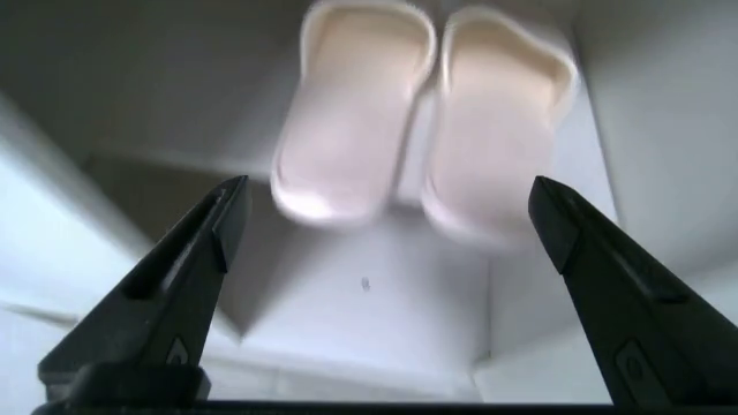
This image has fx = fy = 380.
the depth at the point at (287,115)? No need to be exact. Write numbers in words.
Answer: twenty-two centimetres
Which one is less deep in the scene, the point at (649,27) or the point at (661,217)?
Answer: the point at (661,217)
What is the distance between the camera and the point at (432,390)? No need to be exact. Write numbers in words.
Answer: thirty-six centimetres
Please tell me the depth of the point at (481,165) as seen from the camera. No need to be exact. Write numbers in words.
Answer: twenty-one centimetres
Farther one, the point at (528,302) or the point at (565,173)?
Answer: the point at (528,302)
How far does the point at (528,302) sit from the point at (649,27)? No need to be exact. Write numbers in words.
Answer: twenty-one centimetres
